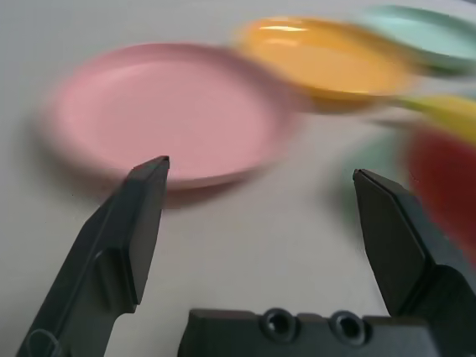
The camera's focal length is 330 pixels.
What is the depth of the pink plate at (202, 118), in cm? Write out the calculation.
True span ~ 19.1 cm
Edges: (55, 94), (291, 134)
Span in pixels = sqrt((291 - 55)**2 + (134 - 94)**2) = 239 px
Depth = focal length * true span / span in pixels = 330 * 19.1 / 239 = 26.4 cm
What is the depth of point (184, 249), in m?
0.188
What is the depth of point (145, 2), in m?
0.464
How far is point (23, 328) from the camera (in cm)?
15.3
